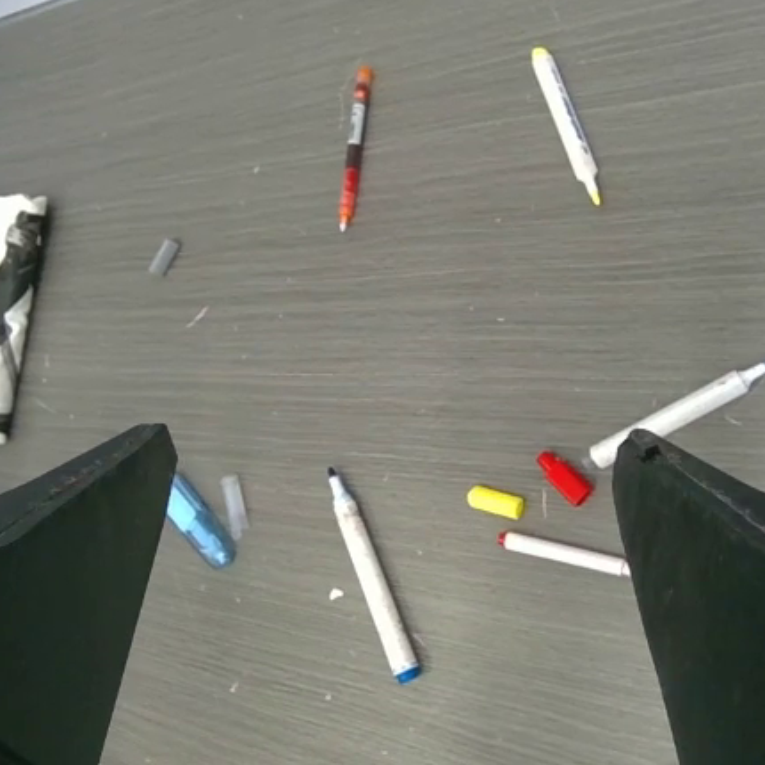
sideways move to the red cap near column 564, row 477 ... 0.092 m right
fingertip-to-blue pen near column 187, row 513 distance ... 0.442 m
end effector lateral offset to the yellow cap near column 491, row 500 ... 0.055 m right
